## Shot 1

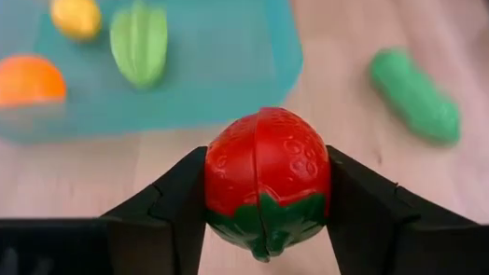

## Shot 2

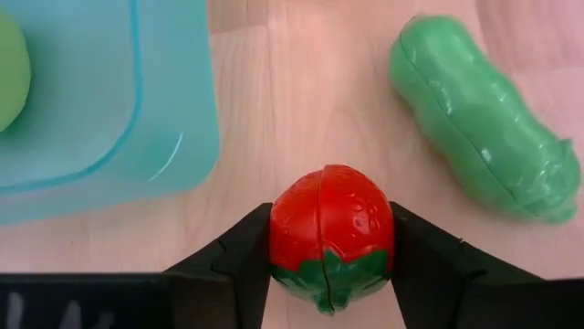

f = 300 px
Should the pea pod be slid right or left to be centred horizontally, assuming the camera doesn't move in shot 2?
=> left
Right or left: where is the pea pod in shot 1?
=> left
